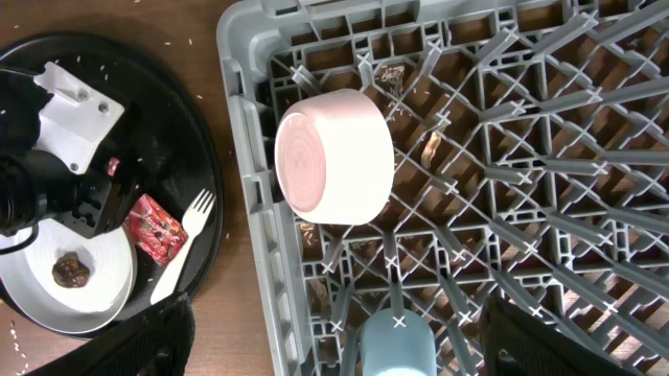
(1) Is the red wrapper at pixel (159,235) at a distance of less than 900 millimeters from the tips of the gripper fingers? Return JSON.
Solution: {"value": true}
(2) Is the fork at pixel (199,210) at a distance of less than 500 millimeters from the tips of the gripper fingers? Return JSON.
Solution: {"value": true}
